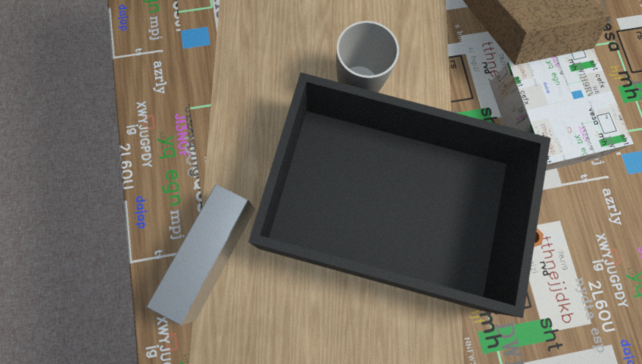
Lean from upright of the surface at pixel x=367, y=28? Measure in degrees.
2

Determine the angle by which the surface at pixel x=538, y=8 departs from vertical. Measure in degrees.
66

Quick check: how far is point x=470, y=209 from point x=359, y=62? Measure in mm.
194

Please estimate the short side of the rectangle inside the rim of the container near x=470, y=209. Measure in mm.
143

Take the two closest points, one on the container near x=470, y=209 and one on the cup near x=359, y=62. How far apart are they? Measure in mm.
11

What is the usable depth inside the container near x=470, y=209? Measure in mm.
69

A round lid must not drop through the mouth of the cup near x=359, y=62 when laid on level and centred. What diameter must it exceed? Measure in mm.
54

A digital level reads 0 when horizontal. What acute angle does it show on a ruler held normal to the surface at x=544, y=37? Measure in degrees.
24

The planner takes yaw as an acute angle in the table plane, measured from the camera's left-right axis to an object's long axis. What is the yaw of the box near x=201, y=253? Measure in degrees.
64

